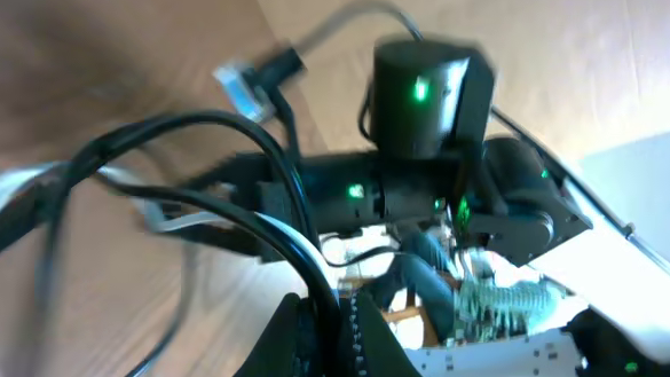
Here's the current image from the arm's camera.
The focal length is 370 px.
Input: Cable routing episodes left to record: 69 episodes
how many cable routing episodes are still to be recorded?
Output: 69 episodes
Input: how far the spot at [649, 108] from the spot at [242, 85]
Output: Measured point to point, the spot at [649, 108] and the spot at [242, 85] are 87.2 cm apart.
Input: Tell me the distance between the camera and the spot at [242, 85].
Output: From the viewpoint of this photo, the spot at [242, 85] is 23.9 cm away.
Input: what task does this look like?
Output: Unclear, maybe cable handling or robot setup
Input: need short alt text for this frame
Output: Tilted, blurry view of a black robot arm with green lights
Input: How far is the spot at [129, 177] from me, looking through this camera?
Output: The spot at [129, 177] appears at a camera distance of 38.4 cm.
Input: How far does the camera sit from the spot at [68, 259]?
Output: Relative to the camera, the spot at [68, 259] sits at a depth of 30.5 cm.
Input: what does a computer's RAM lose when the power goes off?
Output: Its stored data, since it's volatile
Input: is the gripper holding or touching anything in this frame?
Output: I can't see it clearly holding anything, though loose cables hang right in front of the camera.
